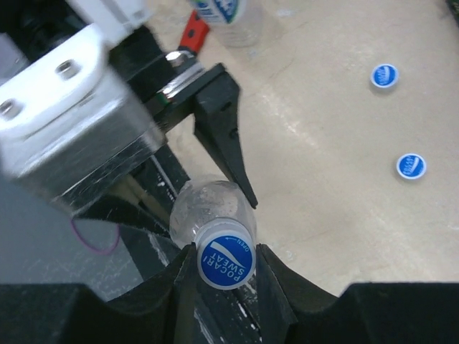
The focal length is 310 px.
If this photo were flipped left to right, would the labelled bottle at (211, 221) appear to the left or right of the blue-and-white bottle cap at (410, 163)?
right
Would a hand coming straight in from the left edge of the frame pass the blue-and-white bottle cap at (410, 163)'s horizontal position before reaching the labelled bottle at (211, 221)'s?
no
